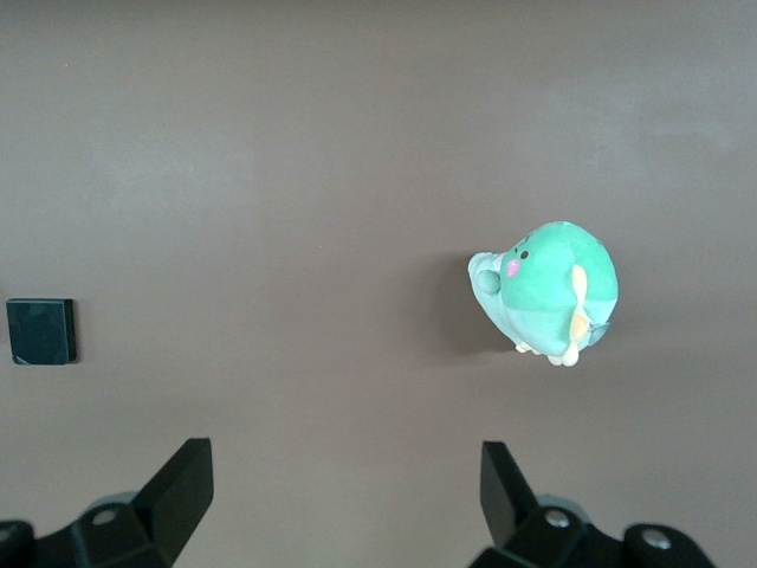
**Question:** What's the straight-line gap from fingertip to the plush? Reply in plain English.
**Answer:** Measured from the fingertips, the plush is 29.0 centimeters away.

